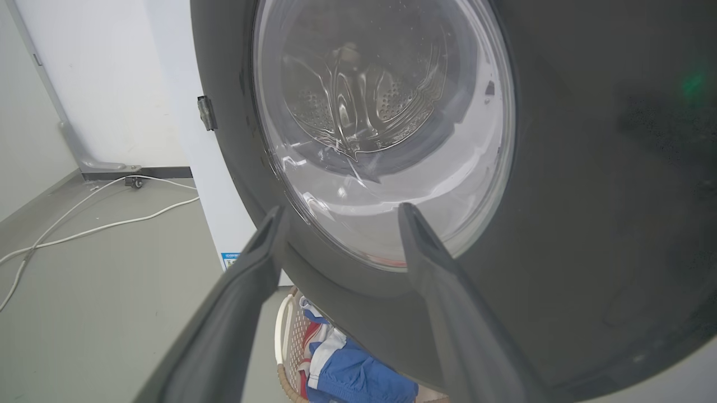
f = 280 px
Q: does point [54, 98] exceed 500 mm in distance from the camera
A: yes
Q: Where along the depth axis is point [144, 308], counting from the camera? I need it in mm.
A: 618 mm
Q: what depth is point [55, 346] at
I need it in mm.
A: 530 mm
Q: Not the pixel distance, the real one: how far is point [133, 109] from point [54, 98]? I need it in mm.
A: 259 mm
Q: From the camera, how far is point [159, 343]? I need it in mm.
A: 551 mm
Q: Using depth, how far is point [55, 346] from point [144, 308]? I need it in mm.
A: 172 mm
